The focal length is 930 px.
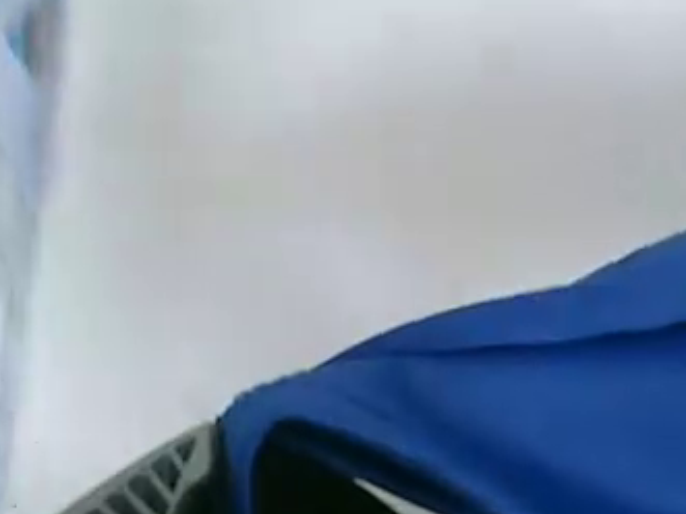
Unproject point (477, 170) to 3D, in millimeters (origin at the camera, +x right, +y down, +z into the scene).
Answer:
(36, -23, 254)

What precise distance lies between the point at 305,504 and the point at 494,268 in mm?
146

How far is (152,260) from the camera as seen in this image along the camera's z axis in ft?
0.979

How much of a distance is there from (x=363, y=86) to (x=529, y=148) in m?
0.052

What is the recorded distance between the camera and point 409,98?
0.265 meters

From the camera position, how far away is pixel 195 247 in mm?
292

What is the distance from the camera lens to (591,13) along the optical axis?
9.66 inches

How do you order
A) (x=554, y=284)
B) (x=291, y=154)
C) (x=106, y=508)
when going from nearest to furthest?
1. (x=106, y=508)
2. (x=554, y=284)
3. (x=291, y=154)

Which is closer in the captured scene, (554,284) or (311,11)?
(554,284)

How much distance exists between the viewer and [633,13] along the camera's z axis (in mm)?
241

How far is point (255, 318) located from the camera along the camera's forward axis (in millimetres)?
280

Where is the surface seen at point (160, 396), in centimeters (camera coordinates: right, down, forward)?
(-5.8, 4.4, 29.4)

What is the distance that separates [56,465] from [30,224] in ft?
0.269

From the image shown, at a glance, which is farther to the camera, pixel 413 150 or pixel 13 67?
pixel 13 67

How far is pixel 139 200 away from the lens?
0.992 feet

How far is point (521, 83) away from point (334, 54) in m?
0.057

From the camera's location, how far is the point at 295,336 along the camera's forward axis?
0.274 meters

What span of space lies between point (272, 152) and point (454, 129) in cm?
5.7

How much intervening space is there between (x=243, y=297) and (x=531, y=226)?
3.50 inches

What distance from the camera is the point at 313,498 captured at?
0.377ft

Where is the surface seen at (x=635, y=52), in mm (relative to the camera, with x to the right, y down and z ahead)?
(72, -51, 240)

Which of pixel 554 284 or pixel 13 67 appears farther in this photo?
pixel 13 67

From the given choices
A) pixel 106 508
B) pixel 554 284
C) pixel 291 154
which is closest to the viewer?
pixel 106 508
